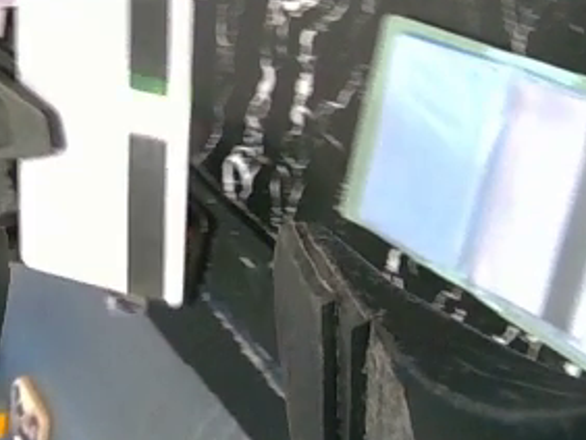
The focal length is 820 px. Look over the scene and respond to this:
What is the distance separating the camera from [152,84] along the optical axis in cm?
20.9

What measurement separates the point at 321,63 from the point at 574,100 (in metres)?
0.153

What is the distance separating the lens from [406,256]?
401 mm

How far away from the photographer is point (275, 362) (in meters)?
0.493

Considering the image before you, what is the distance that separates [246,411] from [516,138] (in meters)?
0.265

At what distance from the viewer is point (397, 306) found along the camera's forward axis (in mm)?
102

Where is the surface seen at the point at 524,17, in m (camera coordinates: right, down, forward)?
(0.092, -0.082, 0.336)

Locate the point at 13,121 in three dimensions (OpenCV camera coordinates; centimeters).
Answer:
(-7.7, -2.7, 21.8)

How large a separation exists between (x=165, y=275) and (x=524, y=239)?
0.554 feet

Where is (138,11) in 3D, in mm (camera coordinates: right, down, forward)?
(-40, -54, 204)

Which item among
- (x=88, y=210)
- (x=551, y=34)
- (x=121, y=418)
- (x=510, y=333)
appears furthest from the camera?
(x=121, y=418)

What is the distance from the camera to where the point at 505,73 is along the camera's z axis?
0.339 m

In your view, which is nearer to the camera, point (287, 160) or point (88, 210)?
point (88, 210)

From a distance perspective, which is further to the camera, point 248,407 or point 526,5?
point 248,407

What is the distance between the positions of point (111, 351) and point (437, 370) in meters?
0.618

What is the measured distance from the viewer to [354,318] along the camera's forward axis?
0.097 m

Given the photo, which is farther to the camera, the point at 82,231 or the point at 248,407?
the point at 248,407

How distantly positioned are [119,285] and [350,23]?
0.232 metres

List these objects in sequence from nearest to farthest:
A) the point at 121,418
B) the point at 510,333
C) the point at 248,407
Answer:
the point at 510,333 → the point at 248,407 → the point at 121,418

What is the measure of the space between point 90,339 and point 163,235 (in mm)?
510

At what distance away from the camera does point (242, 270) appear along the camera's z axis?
515mm

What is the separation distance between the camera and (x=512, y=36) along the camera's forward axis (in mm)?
343

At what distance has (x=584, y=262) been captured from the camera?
1.052ft
